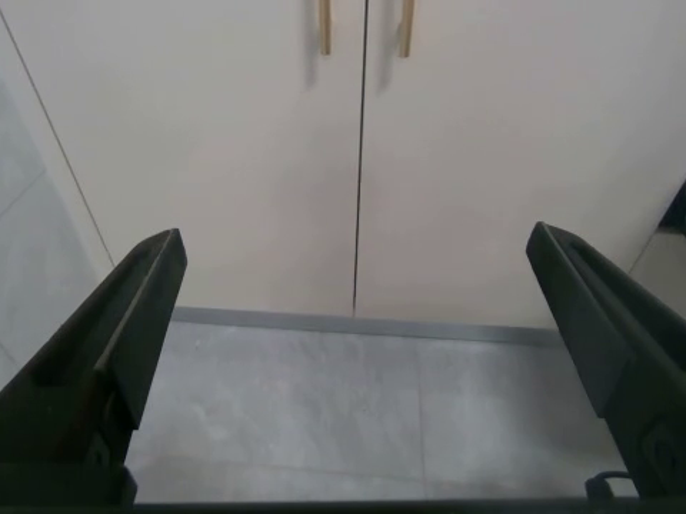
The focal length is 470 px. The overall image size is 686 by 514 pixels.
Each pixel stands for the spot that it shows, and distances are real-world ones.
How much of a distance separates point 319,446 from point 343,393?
112mm

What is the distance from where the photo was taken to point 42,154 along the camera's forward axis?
0.614 m

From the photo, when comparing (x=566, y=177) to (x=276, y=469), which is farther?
(x=276, y=469)

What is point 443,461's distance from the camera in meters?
0.778

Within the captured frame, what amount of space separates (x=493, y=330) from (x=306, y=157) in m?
0.556

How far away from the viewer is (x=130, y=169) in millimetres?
630

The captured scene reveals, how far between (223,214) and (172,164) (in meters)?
0.102

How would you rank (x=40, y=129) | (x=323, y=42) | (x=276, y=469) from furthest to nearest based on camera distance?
(x=276, y=469), (x=40, y=129), (x=323, y=42)

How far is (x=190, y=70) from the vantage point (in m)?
0.535

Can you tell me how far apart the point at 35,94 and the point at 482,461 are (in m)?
0.853

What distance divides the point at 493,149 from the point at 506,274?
0.239m

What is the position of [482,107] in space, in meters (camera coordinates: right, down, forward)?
(0.165, -0.177, 0.557)

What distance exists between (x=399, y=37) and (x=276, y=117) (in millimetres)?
172

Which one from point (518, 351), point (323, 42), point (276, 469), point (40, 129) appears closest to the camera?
point (323, 42)

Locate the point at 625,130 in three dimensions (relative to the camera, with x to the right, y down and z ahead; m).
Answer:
(0.341, -0.153, 0.569)

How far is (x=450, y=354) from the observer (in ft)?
3.068

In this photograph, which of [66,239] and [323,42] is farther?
[66,239]

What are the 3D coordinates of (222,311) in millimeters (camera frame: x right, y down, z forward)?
(-247, 112, 940)

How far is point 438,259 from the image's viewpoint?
73.6cm

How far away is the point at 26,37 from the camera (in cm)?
51.0

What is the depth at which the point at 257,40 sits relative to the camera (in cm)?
50.9

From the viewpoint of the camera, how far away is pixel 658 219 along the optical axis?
2.149ft

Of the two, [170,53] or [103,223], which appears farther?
[103,223]
